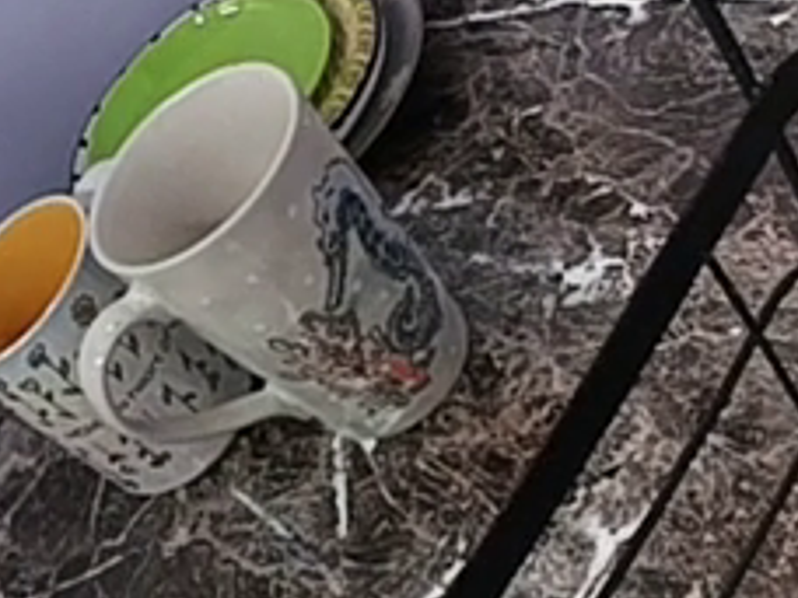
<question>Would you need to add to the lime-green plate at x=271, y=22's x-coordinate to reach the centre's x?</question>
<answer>yes</answer>
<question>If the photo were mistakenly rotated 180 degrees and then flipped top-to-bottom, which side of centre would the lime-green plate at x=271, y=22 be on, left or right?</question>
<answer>right</answer>
